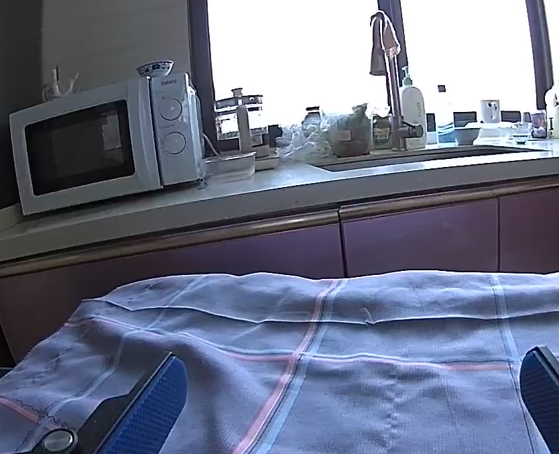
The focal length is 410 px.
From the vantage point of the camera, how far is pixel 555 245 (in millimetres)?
797

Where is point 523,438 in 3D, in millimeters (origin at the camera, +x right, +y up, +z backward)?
(133, -121, -181)

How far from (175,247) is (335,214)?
28.6 centimetres

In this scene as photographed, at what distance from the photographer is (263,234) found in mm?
715

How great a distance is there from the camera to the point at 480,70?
1422 mm

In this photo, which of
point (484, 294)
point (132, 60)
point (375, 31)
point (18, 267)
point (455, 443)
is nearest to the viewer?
point (455, 443)

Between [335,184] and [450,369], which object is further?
[335,184]

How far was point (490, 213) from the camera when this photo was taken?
29.84 inches

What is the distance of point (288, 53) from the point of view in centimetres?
132.8

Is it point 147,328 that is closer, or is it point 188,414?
point 188,414

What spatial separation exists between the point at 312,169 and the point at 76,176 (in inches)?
21.44

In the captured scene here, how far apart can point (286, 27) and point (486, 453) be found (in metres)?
1.397

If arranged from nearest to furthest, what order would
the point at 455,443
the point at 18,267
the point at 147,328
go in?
1. the point at 455,443
2. the point at 147,328
3. the point at 18,267

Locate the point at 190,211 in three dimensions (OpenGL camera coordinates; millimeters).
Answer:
(-153, 27, -695)

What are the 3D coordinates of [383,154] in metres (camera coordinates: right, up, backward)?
(0.307, 0.219, -1.197)

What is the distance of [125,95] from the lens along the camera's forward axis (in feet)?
2.662

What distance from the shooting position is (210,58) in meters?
1.281

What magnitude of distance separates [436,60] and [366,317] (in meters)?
1.358

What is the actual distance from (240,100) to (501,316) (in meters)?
0.963

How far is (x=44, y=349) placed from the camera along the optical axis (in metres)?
0.372

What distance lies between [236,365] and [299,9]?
1319 millimetres

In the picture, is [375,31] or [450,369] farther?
[375,31]

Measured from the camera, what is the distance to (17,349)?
0.707m
